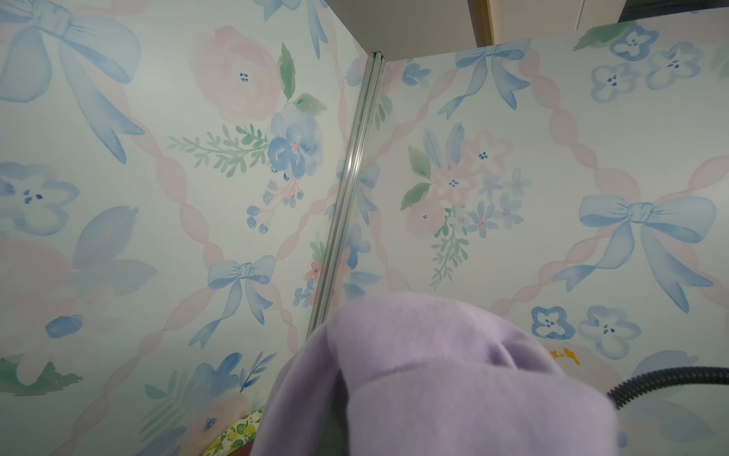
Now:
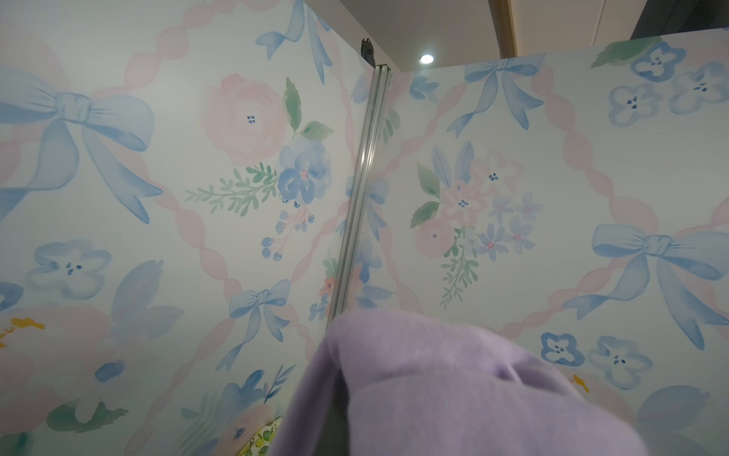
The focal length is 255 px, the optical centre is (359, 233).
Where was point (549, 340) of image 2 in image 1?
[539, 314]
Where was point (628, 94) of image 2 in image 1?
[608, 73]
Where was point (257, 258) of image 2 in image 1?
[242, 226]
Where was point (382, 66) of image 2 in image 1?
[376, 53]
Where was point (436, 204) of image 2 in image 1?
[427, 185]
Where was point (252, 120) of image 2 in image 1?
[245, 78]
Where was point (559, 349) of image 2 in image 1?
[549, 322]
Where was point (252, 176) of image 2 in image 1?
[241, 136]
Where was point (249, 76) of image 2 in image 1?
[244, 32]
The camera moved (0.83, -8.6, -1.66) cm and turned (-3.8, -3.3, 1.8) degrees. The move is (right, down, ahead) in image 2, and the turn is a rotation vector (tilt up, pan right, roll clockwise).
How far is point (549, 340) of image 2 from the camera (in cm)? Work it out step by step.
Match in image 1: (539, 314)
Lens distortion: small, but non-square pixels can throw off triangulation
Depth ≈ 46.2 cm
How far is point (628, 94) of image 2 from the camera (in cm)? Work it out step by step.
Match in image 1: (608, 73)
Lens distortion: small, but non-square pixels can throw off triangulation
Depth ≈ 39.7 cm
